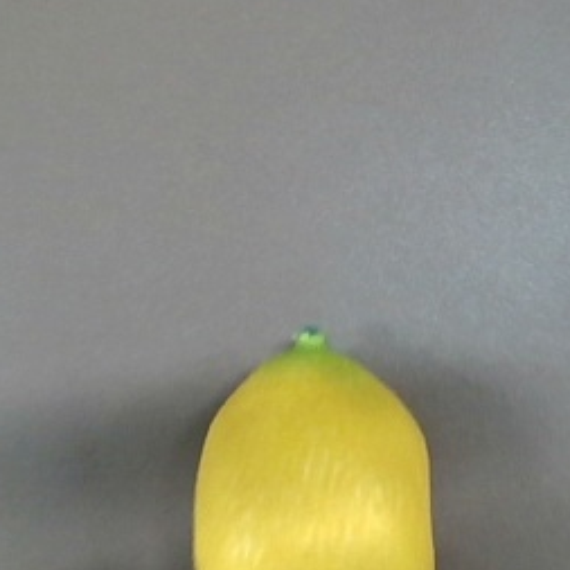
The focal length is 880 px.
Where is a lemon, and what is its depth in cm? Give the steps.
Location: (312, 521)
Opposite edges: (192, 522), (433, 522)
Size in pixels = 433 - 192 = 241 px
Actual size: about 5.8 cm
Distance from the camera = focal length * actual size / size in pixels = 880 * 5.8 / 241 = 21.2 cm
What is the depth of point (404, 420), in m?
0.221
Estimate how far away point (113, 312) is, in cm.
25.1
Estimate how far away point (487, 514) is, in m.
0.244
